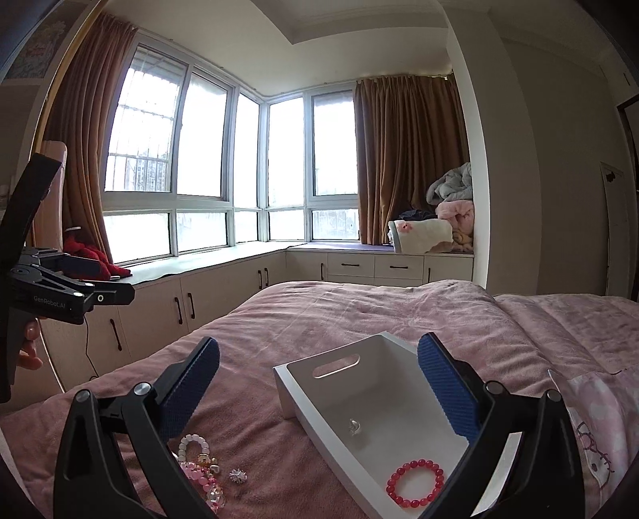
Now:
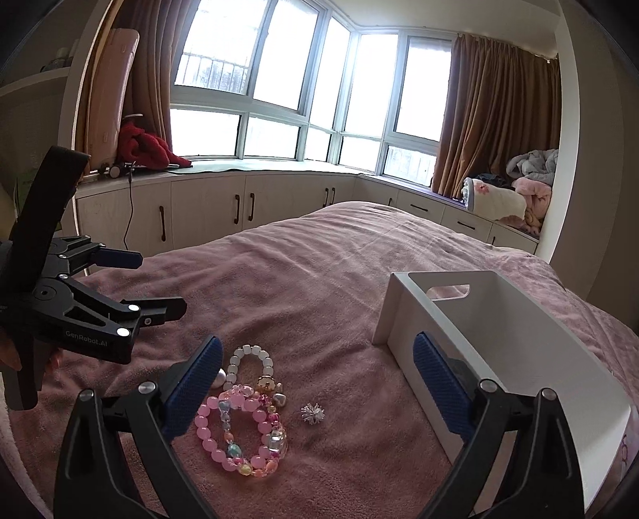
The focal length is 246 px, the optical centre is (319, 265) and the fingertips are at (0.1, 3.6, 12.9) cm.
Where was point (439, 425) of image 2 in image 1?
[340, 475]
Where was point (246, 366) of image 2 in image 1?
[190, 449]
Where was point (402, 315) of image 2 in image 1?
[289, 400]
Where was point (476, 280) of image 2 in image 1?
[365, 347]
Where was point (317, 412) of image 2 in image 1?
[239, 474]
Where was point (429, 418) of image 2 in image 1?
[332, 469]
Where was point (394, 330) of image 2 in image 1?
[293, 408]
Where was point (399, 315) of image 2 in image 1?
[288, 399]
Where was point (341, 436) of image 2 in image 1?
[260, 489]
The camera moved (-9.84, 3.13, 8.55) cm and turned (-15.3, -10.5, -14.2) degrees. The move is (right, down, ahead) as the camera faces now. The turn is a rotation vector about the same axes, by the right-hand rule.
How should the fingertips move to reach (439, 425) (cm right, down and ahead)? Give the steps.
Match in image 1: (340, 475)
Lens distortion: too large to triangulate
Depth by eye ≈ 16.6 cm
Right of the camera ≈ 10.8 cm
Down from the camera ≈ 14.3 cm
Offset = (right, down, depth) - fingertips = (10.8, 14.3, 16.6) - (0.1, 3.6, 12.9) = (10.7, 10.7, 3.7) cm
Would the fingertips close on that exact spot? no
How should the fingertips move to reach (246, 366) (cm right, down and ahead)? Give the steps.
Match in image 1: (190, 449)
Lens distortion: too large to triangulate
Depth by eye ≈ 22.7 cm
Right of the camera ≈ -7.4 cm
Down from the camera ≈ 10.2 cm
Offset = (right, down, depth) - fingertips = (-7.4, 10.2, 22.7) - (0.1, 3.6, 12.9) = (-7.5, 6.6, 9.8) cm
Would the fingertips close on that exact spot? no
